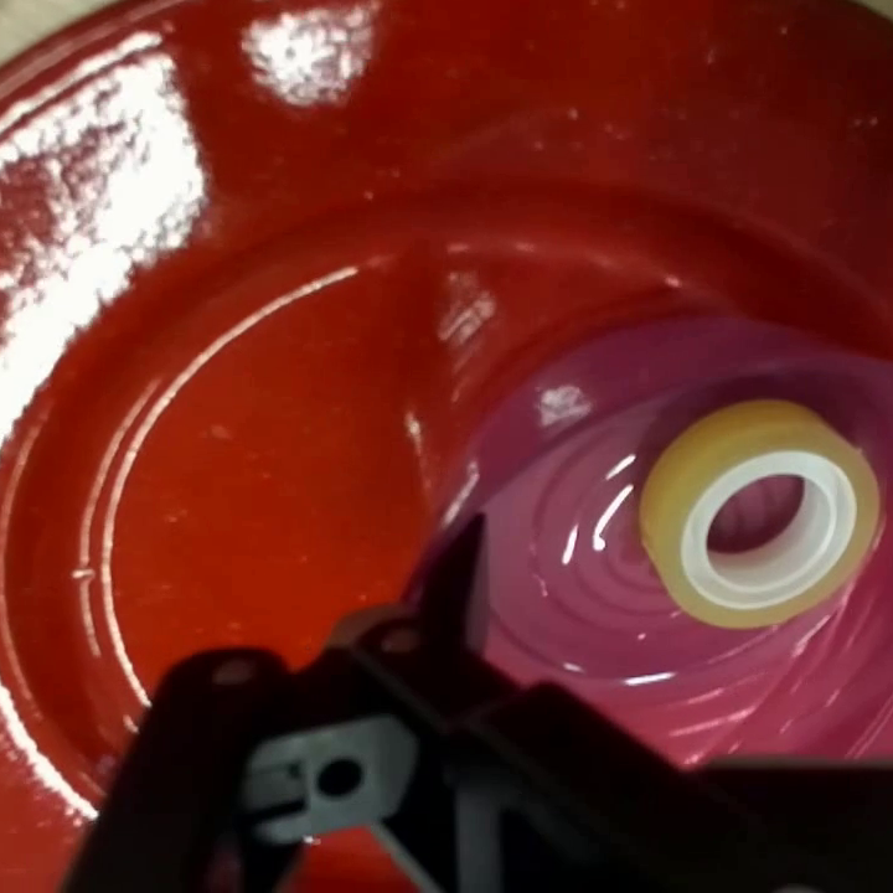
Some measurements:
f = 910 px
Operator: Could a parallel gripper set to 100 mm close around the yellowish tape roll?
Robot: yes
